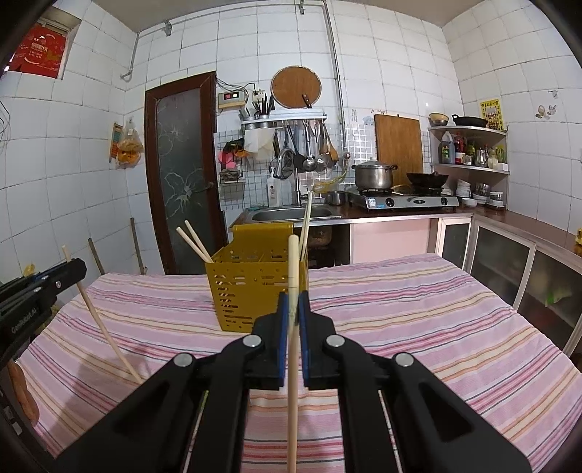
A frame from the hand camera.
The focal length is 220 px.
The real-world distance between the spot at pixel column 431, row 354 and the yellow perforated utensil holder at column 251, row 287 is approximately 282 millimetres.
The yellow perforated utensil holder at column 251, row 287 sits 319 millimetres from the camera.
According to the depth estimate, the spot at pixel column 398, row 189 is 1399 millimetres from the camera.
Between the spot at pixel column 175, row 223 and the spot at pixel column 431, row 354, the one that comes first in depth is the spot at pixel column 431, row 354.
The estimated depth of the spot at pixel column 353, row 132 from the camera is 1495 millimetres.
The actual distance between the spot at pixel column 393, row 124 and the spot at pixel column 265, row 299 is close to 1735 millimetres.
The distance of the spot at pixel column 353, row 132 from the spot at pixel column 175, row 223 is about 1570 millimetres.
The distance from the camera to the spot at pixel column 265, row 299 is 323 millimetres.
